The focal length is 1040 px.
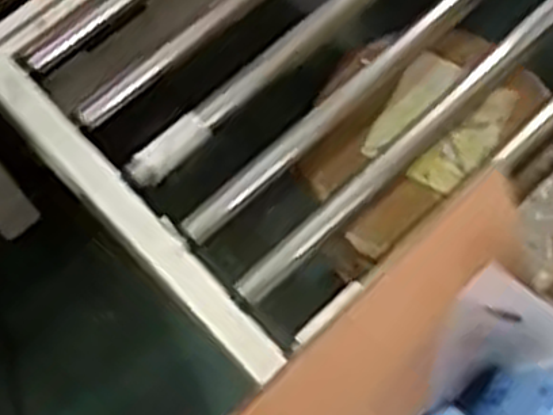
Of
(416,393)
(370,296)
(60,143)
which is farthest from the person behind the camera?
(60,143)

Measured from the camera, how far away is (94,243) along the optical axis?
4.580 feet

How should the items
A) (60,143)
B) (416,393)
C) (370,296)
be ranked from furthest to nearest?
(60,143)
(416,393)
(370,296)

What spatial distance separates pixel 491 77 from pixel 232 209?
28.8 centimetres

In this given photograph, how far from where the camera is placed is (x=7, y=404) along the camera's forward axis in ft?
4.540

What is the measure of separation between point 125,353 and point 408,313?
91.9 cm

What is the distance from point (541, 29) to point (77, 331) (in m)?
0.721

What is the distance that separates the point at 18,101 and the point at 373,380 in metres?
0.554

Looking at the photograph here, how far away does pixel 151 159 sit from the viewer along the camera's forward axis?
970 mm

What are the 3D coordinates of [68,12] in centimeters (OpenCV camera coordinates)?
(-19.9, -18.7, 101.8)

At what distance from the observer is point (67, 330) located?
1.391 m

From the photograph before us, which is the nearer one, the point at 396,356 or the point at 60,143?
the point at 396,356

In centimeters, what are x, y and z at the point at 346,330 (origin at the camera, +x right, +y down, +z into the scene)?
(3.2, 5.7, 48.7)

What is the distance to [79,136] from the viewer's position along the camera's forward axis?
965 mm

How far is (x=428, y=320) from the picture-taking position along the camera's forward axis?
517mm

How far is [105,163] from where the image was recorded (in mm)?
964

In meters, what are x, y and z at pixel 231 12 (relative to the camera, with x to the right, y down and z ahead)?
(-0.045, -0.191, 1.024)

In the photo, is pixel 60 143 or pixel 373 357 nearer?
pixel 373 357

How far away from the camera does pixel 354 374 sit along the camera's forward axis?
51.4 centimetres

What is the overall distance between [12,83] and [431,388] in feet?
1.845

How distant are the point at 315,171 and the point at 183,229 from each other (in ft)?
0.698

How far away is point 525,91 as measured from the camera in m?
1.167

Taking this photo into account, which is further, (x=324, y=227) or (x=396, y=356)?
(x=324, y=227)
